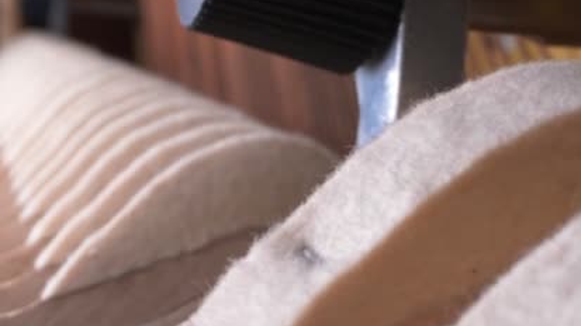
Query: Planning a pinch grasp on the white felt at column 214, row 210: how wide is it? Reply in plain English.
Result: A gripper closing on the white felt at column 214, row 210 needs an opening of about 13mm.
Query: Let me know the depth of the white felt at column 214, row 210. Reply in plain English.
Result: The camera depth at the white felt at column 214, row 210 is 221mm.
